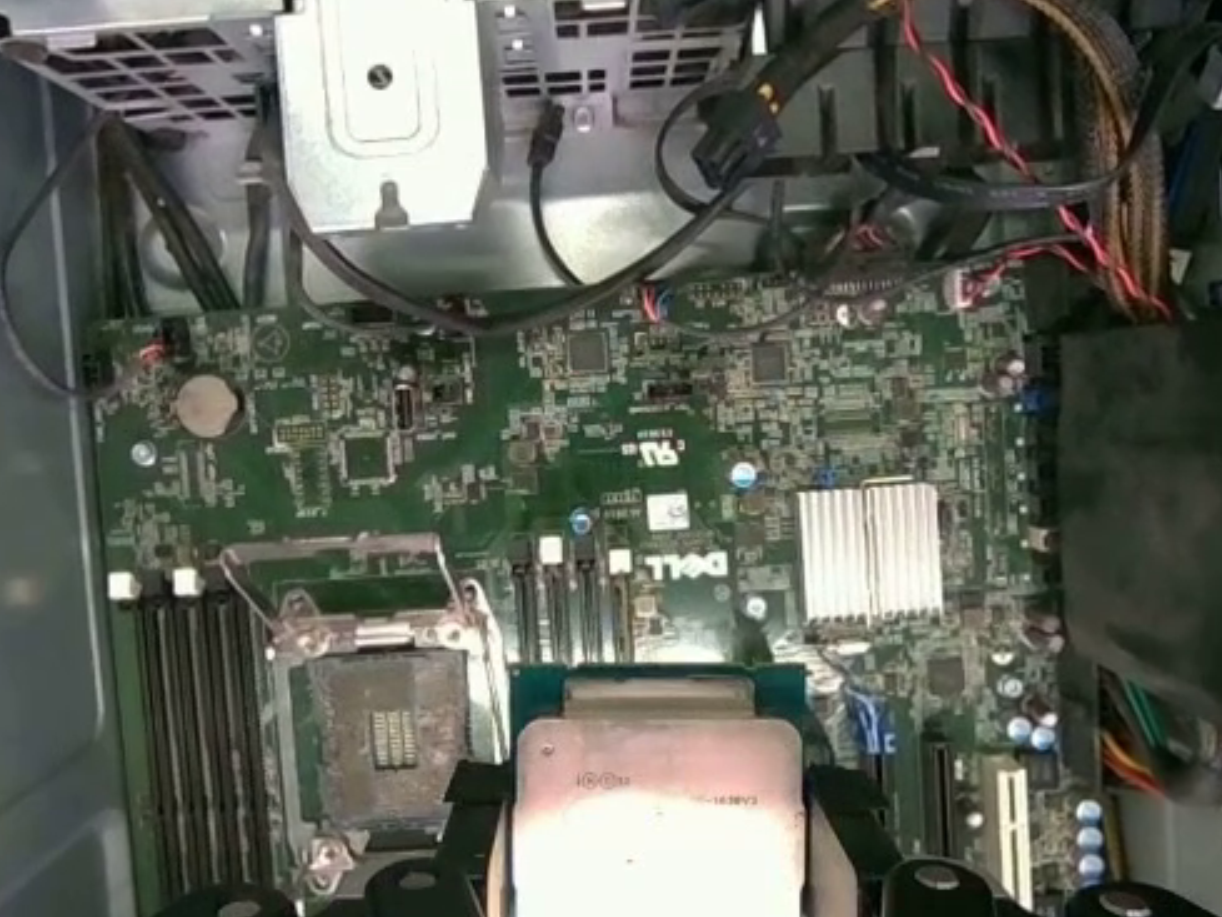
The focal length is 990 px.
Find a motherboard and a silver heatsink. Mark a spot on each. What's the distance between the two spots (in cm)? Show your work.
Motherboard: at (618, 485), depth ≈ 32.2 cm
Silver heatsink: at (868, 540), depth ≈ 31.6 cm
Gap across the image ≈ 8.2 cm
Depth gap = 32.2 − 31.6 = 0.6 cm
Total distance = √(gap across the image² + depth gap²) = √(8.2² + 0.6²) = 8.2 cm
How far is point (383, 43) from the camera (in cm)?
23.5
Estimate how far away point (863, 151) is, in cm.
24.4
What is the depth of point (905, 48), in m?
0.241
